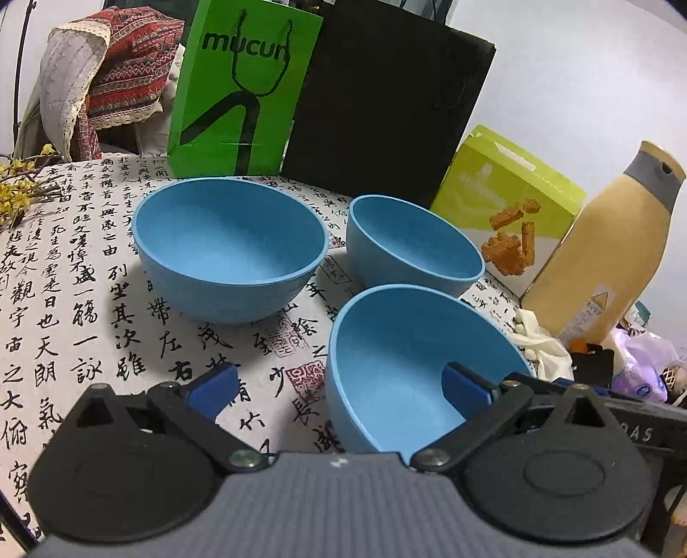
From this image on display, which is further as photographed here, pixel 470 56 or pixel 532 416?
pixel 470 56

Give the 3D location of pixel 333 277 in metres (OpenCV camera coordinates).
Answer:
(-0.007, -0.009, 0.336)

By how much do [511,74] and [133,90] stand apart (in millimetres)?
2508

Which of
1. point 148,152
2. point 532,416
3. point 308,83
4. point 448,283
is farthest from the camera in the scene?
point 148,152

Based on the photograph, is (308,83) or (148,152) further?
(148,152)

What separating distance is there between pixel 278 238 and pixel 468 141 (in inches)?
14.11

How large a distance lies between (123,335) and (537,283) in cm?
49.3

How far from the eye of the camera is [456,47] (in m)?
0.358

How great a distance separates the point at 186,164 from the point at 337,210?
0.768ft

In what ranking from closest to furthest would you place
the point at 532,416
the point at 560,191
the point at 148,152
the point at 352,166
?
the point at 532,416 < the point at 560,191 < the point at 352,166 < the point at 148,152

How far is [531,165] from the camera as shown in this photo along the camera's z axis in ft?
1.297

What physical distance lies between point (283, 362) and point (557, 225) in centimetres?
40.8

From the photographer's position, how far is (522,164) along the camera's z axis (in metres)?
0.402

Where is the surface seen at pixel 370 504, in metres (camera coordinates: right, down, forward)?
(0.005, 0.038, 0.046)

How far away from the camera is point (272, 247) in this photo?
11.54 inches

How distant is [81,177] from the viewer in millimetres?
334

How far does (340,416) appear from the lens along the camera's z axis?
142 mm

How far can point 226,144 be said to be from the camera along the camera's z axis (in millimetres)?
416

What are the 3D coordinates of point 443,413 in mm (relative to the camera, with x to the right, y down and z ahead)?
(78, 97, 222)

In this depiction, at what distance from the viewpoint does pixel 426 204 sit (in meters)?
0.523

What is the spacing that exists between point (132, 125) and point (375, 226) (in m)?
0.929

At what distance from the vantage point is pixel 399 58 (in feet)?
1.249

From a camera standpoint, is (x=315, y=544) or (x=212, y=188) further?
(x=212, y=188)
